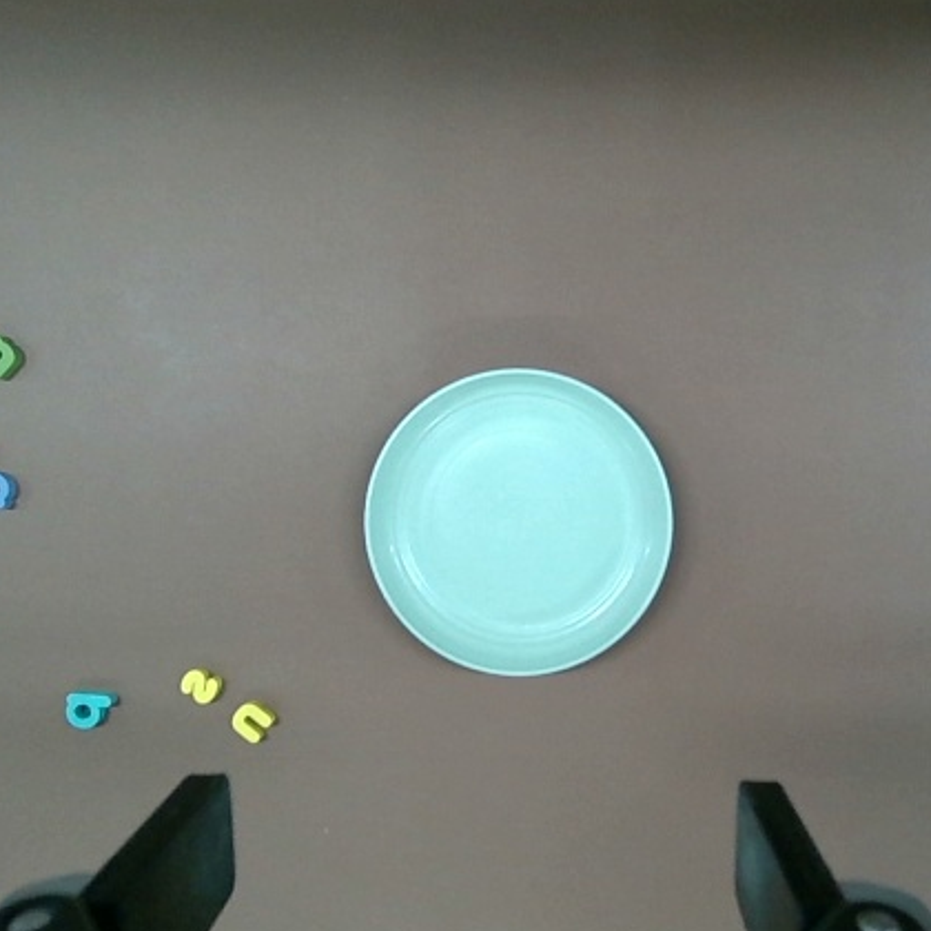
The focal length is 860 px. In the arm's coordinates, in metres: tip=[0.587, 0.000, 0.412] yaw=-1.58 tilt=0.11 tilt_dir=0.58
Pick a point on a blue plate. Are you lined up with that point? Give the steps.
Blue plate: at (515, 499)
Going straight down, the gripper lands at: (563, 558)
Offset right in the picture ≈ -0.031 m
Offset up in the picture ≈ 0.040 m
Picture right, in the arm's axes = (cos(yaw), sin(yaw)) = (cos(-1.58), sin(-1.58)) = (-0.009, -1.000)
Picture up, in the arm's axes = (-sin(yaw), cos(yaw)) = (1.000, -0.009)
Move = offset right × picture right + offset up × picture up = -0.031 × (-0.009, -1.000) + 0.040 × (1.000, -0.009) = (0.040, 0.031) m
New position = tip + move = (0.587, 0.000) + (0.040, 0.031) = (0.627, 0.031) m
Length of the move = √(0.040² + 0.031²) = 0.051 m
Lined up (within 0.02 m)? 0.051 ≥ 0.02, so no
